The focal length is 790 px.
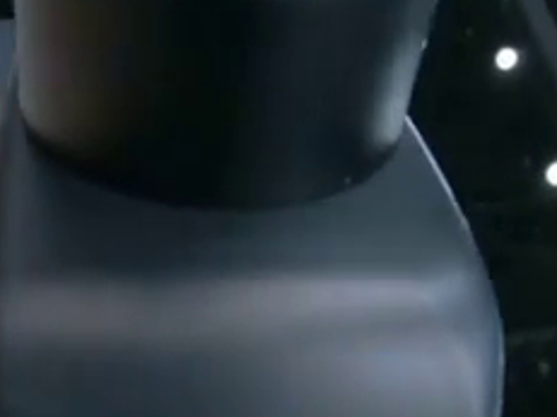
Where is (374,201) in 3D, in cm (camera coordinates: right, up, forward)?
(0.7, 0.0, 6.9)

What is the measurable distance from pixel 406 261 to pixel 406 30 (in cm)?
1.8

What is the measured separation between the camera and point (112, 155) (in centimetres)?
6.2

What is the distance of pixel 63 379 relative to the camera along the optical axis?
57mm

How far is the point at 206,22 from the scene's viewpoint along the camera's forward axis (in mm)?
57

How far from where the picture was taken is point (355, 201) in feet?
0.22

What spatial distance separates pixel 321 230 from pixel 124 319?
1.7cm

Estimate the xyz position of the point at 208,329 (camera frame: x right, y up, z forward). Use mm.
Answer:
(-5, -9, 59)

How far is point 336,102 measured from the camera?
0.06 metres

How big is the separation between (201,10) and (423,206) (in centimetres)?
2.5

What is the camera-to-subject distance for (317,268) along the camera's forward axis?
0.06m

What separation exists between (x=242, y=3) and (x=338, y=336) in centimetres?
2.5

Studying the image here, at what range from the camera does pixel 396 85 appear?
67 mm

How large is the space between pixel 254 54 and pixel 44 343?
0.03 m

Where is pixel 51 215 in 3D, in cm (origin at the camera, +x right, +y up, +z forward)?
(-1.8, 0.0, 6.2)

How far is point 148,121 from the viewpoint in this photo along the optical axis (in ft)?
0.20

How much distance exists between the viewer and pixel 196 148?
62mm
